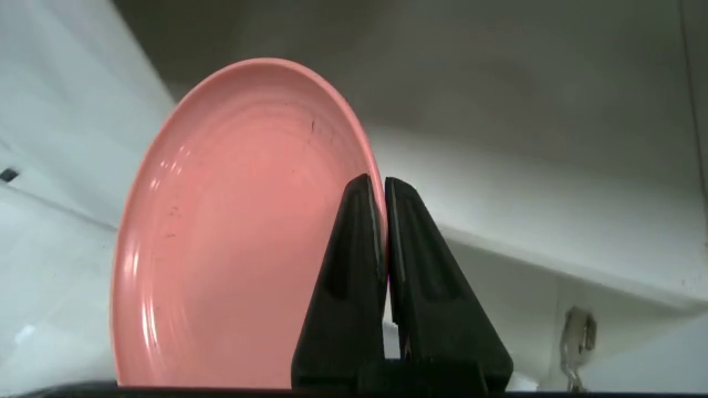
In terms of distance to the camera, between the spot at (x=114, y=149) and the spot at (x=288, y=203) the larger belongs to the spot at (x=114, y=149).
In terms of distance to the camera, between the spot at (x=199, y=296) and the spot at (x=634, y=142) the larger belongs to the spot at (x=634, y=142).
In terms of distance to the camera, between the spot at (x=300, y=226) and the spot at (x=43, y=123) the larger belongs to the spot at (x=43, y=123).
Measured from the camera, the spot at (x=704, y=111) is 29.1 cm away.
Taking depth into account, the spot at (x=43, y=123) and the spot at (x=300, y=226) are 30.7 cm apart.
